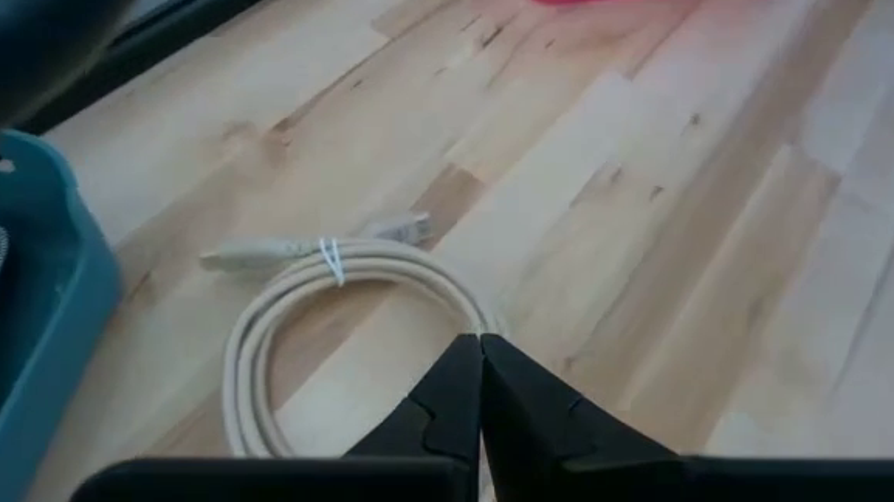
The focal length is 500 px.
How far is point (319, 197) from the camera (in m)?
0.30
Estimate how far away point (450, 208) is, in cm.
30.2
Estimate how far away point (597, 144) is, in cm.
33.4
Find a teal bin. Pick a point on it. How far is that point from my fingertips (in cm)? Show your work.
Where the fingertips would meet: pixel (482, 361), depth ≈ 11.0 cm
Teal bin: pixel (6, 199), depth ≈ 24.1 cm
Forward = object depth - fingertip depth = 24.1 - 11.0 = 13.1 cm
Right of the fingertips ≈ -21.8 cm
Down from the fingertips ≈ -5.5 cm
Distance = sqrt(forward^2 + right^2 + down^2) = sqrt(13.1^2 + (-21.8)^2 + (-5.5)^2) = 26.0 cm
